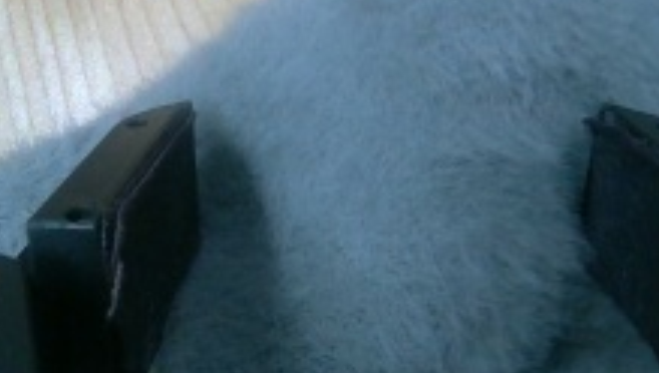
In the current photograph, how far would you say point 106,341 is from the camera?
72 millimetres

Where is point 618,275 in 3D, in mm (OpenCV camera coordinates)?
(39, 12, 90)

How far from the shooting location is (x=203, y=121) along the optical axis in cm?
11.4

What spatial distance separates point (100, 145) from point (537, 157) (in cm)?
6.4

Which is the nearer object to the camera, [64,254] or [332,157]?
[64,254]

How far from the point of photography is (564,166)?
0.100 metres

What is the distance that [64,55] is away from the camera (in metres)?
0.141

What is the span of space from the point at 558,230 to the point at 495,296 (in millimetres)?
14

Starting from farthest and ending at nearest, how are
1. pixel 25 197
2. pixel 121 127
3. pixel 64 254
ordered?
1. pixel 25 197
2. pixel 121 127
3. pixel 64 254

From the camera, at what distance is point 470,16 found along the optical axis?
0.111 metres

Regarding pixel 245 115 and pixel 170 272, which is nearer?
pixel 170 272

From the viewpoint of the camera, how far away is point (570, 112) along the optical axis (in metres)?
0.102

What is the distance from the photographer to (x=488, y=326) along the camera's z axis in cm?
9.4

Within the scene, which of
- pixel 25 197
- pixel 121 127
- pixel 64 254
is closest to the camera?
pixel 64 254

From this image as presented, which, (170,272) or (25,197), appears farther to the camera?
(25,197)

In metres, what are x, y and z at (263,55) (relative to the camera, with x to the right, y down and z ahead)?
(-0.012, -0.024, 0.118)

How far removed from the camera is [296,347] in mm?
96

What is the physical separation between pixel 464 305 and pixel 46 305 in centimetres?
5.5

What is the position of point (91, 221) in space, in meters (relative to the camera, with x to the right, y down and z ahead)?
(-0.025, 0.004, 0.069)

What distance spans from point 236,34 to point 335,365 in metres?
0.064

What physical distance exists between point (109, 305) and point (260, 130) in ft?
0.151

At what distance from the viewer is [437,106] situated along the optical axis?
0.339 feet
